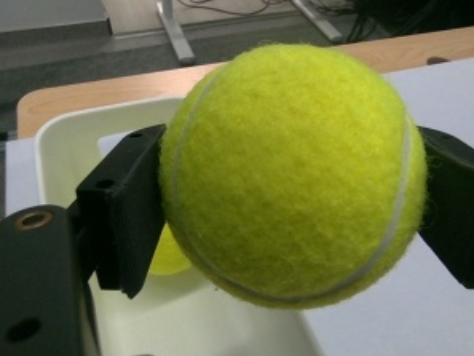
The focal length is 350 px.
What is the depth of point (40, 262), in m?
0.06
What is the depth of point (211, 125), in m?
0.08
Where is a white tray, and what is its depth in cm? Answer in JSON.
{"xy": [182, 323], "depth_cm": 22.9}
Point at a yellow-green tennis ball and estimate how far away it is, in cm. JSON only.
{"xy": [292, 157], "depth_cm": 7.6}
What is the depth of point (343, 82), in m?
0.08
